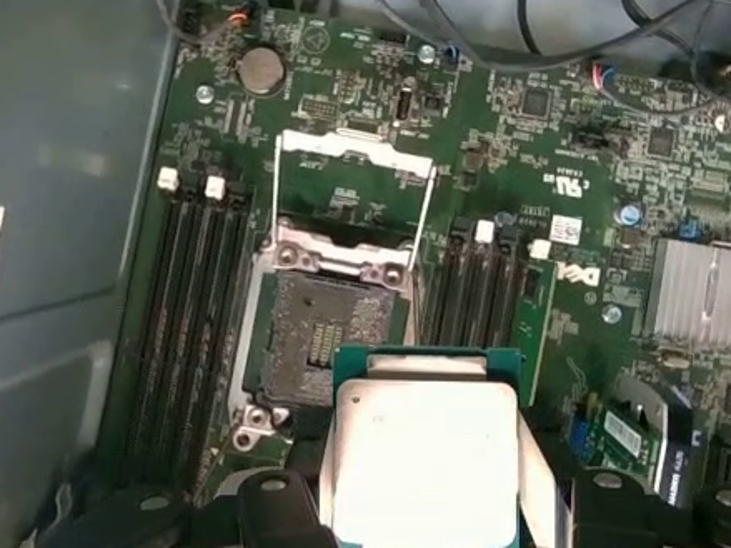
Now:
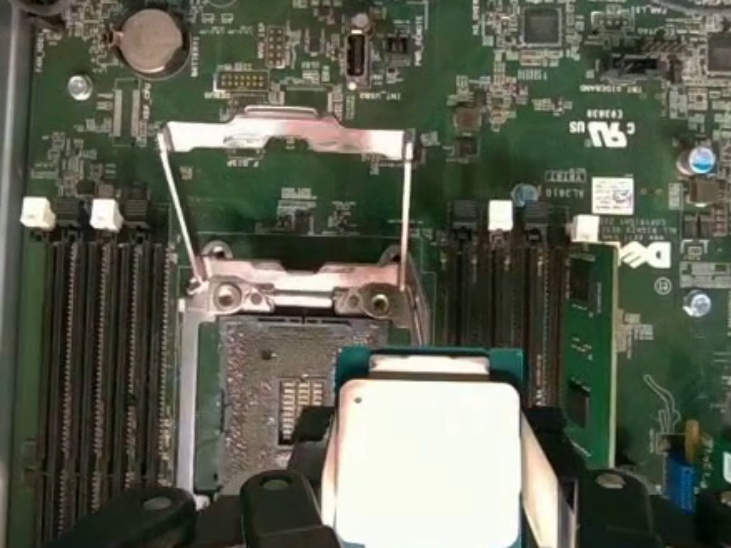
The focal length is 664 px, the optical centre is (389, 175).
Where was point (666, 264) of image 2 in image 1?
[595, 283]
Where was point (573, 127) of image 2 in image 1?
[546, 177]
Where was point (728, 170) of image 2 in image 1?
[649, 225]
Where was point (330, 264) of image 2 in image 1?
[363, 244]
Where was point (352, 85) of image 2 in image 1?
[396, 124]
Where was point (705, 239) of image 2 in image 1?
[625, 270]
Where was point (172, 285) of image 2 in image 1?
[248, 243]
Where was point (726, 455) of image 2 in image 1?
[608, 413]
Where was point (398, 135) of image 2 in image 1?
[428, 161]
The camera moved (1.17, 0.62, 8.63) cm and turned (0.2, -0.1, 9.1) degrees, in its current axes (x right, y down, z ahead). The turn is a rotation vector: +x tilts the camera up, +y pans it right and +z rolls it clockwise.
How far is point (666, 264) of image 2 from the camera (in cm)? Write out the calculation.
In image 1: (595, 283)
Lens distortion: small
With the camera's turn undone = (595, 283) rotated by (-0.2, 0.1, -9.1) degrees = (611, 251)
Parallax in x = 611 - 666 = -55 px
Pixels from centre = 611 - 389 = 222 px
Depth = (focal length × move right - pixels from centre × move ahead) / parallax = (664 × 1.17 - 222 × 8.63) / (-55) = (776.88 - 1915.86) / (-55) = -1138.98 / (-55) = 20.7 cm
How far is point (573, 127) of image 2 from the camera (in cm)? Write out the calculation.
In image 1: (546, 177)
Lens distortion: small
With the camera's turn undone = (546, 177) rotated by (-0.2, 0.1, -9.1) degrees = (546, 154)
Parallax in x = 546 - 573 = -27 px
Pixels from centre = 546 - 389 = 157 px
Depth = (focal length × move right - pixels from centre × move ahead) / parallax = (664 × 1.17 - 157 × 8.63) / (-27) = (776.88 - 1354.91) / (-27) = -578.03 / (-27) = 21.4 cm
